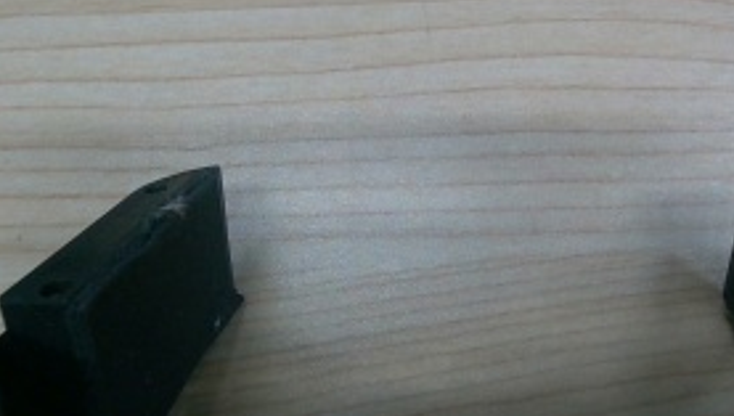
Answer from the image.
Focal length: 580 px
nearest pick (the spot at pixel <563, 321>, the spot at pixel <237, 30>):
the spot at pixel <563, 321>
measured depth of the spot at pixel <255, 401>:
10 cm
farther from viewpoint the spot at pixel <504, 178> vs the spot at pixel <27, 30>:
the spot at pixel <27, 30>
